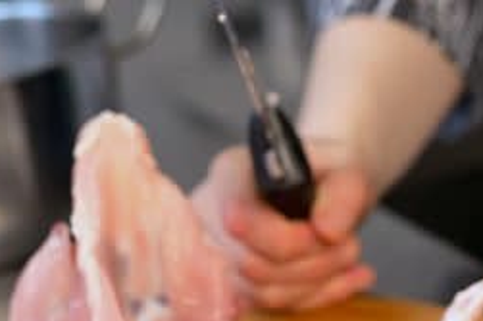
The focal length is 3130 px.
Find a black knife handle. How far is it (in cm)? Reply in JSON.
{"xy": [281, 170], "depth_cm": 151.3}
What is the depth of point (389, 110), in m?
1.64
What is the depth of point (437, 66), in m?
1.67
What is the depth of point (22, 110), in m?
1.60
